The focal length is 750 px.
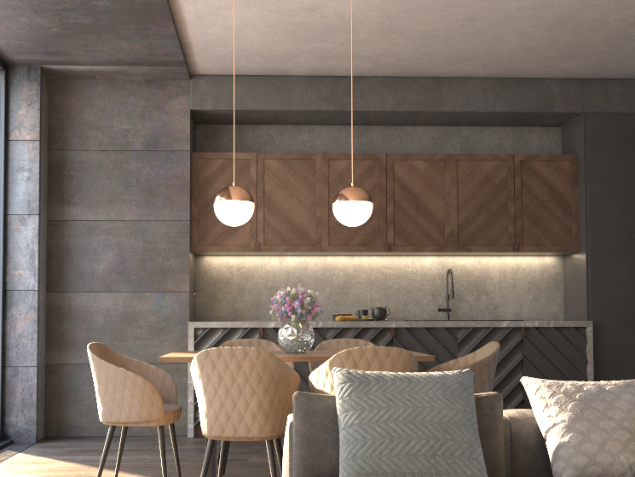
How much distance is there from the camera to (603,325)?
649cm

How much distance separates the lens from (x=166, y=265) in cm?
629

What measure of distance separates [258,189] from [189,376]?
171 centimetres

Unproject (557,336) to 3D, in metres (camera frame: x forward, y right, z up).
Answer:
(6.38, 2.02, -0.83)

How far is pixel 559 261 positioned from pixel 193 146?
3.51 meters

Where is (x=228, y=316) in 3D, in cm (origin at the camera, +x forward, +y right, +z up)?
(677, -81, -70)

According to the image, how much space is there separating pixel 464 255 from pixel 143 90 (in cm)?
320

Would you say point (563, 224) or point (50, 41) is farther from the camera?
point (563, 224)

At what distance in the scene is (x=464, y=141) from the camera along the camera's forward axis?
7.10 metres

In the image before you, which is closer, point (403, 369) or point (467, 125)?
point (403, 369)

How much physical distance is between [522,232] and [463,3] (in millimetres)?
2307

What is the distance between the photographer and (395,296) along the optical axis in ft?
22.6

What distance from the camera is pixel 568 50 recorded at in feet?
19.9

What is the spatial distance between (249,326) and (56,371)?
165cm

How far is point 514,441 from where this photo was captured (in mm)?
2868

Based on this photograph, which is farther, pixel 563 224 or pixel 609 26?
pixel 563 224

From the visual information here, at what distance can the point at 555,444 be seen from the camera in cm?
271

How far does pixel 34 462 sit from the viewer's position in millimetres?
4949

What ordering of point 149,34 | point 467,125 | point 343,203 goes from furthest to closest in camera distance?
1. point 467,125
2. point 149,34
3. point 343,203

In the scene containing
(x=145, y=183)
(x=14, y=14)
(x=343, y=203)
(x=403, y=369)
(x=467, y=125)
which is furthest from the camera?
(x=467, y=125)

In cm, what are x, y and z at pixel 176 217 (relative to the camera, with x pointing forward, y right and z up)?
(635, -120, 18)

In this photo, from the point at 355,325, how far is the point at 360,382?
11.7 ft

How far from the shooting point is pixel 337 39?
5.75m
